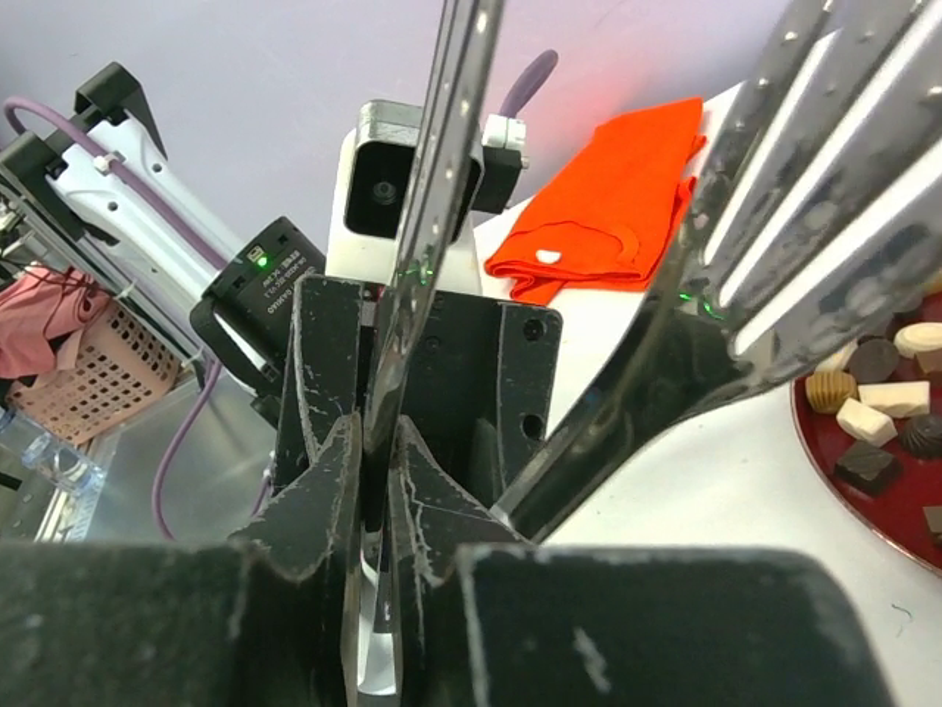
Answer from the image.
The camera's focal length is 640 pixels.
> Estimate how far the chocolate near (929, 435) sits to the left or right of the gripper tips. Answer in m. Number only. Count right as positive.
0.329
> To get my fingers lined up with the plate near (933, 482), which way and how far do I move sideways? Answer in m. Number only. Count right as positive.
0.328
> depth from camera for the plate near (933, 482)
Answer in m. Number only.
0.373
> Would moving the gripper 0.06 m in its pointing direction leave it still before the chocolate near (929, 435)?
Yes.
